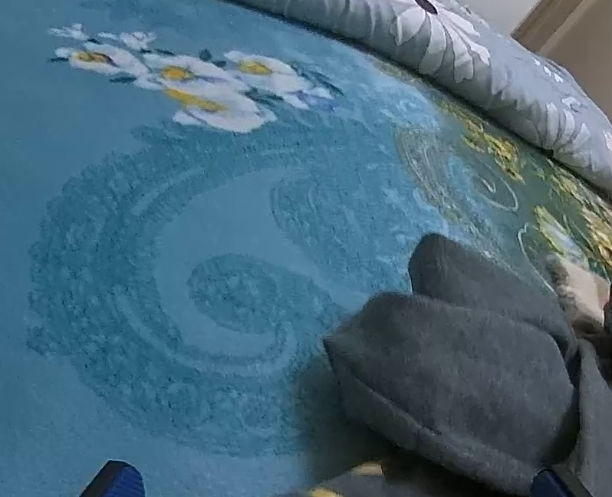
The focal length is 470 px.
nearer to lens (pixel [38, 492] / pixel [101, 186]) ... Pixel [38, 492].
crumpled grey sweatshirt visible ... Yes.
